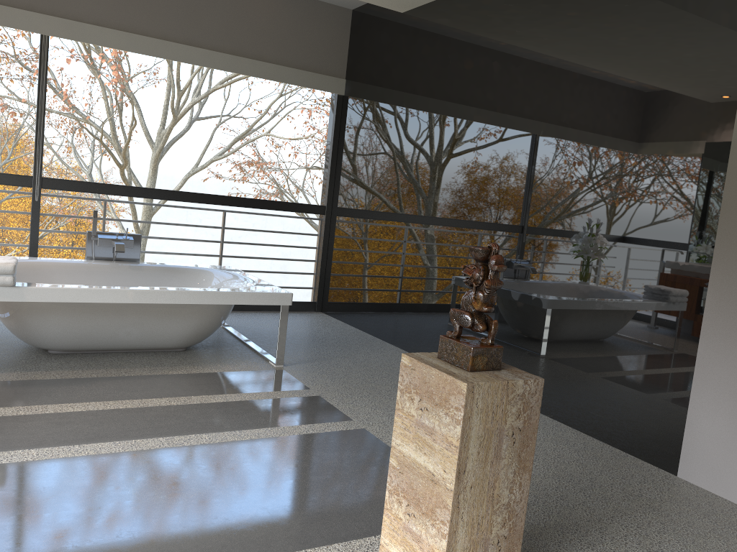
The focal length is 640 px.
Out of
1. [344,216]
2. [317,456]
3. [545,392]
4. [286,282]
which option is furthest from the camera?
[286,282]

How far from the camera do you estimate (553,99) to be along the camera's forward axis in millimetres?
3881

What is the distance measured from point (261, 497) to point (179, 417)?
0.92m

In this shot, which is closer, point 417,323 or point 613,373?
point 613,373

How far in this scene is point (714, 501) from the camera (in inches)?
112

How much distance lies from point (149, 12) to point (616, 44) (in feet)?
12.4

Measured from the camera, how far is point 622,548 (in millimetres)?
2327

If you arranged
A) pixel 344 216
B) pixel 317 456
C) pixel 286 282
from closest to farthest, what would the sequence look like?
pixel 317 456 → pixel 344 216 → pixel 286 282

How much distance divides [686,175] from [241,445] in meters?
2.48

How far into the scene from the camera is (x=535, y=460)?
3.10 metres

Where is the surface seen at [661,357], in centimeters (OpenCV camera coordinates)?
(146, 44, 318)

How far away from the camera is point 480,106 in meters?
4.47

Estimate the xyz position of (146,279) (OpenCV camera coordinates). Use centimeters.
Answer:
(-169, 8, 486)

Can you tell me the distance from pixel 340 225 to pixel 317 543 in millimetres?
4308

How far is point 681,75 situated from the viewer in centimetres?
315

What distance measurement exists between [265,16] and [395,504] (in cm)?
498

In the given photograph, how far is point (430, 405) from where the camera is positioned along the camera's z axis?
185cm

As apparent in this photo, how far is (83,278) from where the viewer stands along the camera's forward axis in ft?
15.2

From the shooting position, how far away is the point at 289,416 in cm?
334

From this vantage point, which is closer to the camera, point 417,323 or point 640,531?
point 640,531

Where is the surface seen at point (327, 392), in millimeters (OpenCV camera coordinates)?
(-244, 739, 3824)

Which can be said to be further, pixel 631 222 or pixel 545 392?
pixel 545 392

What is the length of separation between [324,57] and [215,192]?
222 centimetres
